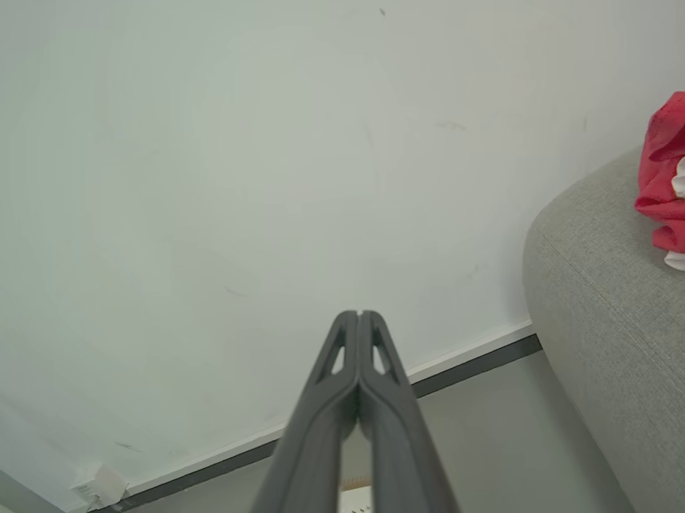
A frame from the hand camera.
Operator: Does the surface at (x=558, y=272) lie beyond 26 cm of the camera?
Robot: yes
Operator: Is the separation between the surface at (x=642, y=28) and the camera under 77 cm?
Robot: yes
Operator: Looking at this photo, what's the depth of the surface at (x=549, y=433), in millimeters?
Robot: Roughly 546 mm.
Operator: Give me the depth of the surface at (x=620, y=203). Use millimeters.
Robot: It's about 341 mm away.
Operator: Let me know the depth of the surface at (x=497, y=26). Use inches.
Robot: About 19.2 in from the camera.
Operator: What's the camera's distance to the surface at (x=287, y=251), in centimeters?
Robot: Depth: 63.0 cm.
